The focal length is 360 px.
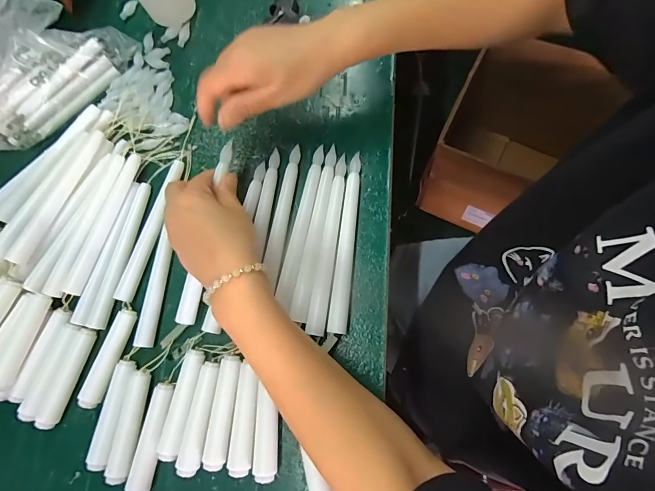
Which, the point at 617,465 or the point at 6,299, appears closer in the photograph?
the point at 617,465

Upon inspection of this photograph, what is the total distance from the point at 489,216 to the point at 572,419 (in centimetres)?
80.4

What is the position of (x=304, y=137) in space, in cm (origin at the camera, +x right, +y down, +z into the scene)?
(-2.4, -11.3, 37.2)

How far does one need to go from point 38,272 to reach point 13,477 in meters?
0.184

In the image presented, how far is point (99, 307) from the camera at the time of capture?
1.123ft

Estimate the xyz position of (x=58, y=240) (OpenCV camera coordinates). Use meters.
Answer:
(-0.265, -0.005, 0.352)

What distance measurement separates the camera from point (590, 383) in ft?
0.725

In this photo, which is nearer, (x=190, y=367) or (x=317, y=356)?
(x=317, y=356)

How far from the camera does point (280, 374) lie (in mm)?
243

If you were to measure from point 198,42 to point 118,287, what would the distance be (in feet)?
0.948

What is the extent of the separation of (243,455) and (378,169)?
280 millimetres

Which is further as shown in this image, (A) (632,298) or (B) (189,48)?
(B) (189,48)

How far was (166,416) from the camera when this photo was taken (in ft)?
1.009

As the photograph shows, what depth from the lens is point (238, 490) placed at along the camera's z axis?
0.980 ft

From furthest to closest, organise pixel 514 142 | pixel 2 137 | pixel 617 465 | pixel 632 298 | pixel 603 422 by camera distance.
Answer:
pixel 514 142
pixel 2 137
pixel 632 298
pixel 603 422
pixel 617 465

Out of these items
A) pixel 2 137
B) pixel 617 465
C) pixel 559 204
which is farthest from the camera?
pixel 2 137

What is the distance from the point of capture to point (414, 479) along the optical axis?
0.228 metres

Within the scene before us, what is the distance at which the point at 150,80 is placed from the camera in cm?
40.6

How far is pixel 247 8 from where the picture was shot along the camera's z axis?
42.0 centimetres

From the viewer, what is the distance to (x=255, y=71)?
278 mm

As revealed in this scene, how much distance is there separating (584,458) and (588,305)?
0.351 feet

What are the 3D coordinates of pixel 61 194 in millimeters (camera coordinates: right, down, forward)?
(-267, -51, 359)

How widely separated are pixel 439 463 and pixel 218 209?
250 mm
